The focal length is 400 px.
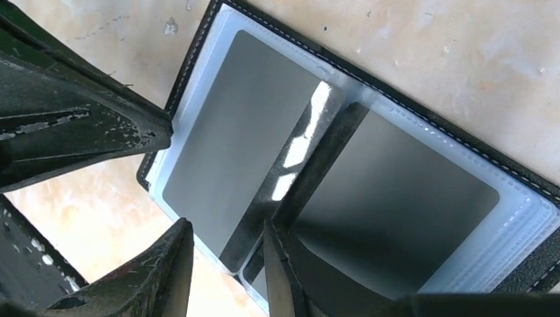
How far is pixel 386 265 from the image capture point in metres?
0.143

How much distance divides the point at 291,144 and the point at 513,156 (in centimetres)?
7.4

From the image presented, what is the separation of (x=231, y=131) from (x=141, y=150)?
40 millimetres

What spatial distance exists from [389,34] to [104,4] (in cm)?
15.9

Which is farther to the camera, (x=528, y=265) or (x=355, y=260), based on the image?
(x=355, y=260)

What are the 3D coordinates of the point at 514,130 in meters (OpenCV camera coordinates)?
(0.070, -0.008, 0.127)

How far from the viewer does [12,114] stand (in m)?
0.140

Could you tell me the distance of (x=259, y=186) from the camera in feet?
0.550

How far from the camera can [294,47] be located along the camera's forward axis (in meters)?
0.157

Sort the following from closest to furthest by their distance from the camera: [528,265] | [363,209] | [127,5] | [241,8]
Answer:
1. [528,265]
2. [363,209]
3. [241,8]
4. [127,5]

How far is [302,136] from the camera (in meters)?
0.156

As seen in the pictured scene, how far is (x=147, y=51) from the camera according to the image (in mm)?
200

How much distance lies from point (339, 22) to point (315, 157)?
0.166 ft

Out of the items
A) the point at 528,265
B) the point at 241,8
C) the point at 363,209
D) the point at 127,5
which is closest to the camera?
the point at 528,265

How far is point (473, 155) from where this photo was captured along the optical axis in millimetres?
130

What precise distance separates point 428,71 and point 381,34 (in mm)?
21

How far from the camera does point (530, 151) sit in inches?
4.93

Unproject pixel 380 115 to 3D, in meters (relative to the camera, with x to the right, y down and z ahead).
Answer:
(0.034, -0.015, 0.142)

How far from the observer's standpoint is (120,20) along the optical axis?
0.685ft

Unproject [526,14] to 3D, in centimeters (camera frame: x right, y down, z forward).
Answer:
(7.2, -4.2, 12.4)

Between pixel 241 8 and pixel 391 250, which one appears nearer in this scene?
pixel 391 250

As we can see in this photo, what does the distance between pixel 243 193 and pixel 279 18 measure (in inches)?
2.92
